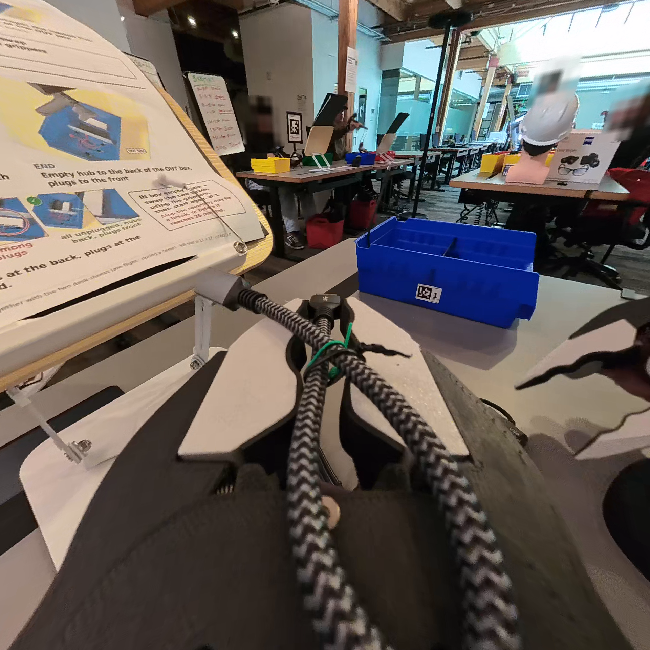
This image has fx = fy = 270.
[request] Looking at this photo, what's the depth of pixel (118, 219)? Answer in millimetres.
[reply] Pixel (118, 219) sits about 204mm away.
[request] Find the depth of pixel (227, 456). Answer in millimetres.
[reply] I'd say 62mm.
[request] What's the distance to pixel (294, 180) from the camera position? Answer in millimetres.
[reply] That's 2091mm.
[request] Is the distance from the camera to pixel (381, 418) smaller than the distance from the camera to pixel (581, 450)?
[reply] yep
[request] Which has more distance from the camera: pixel (22, 62) or pixel (642, 62)?
[reply] Pixel (642, 62) is the more distant one.
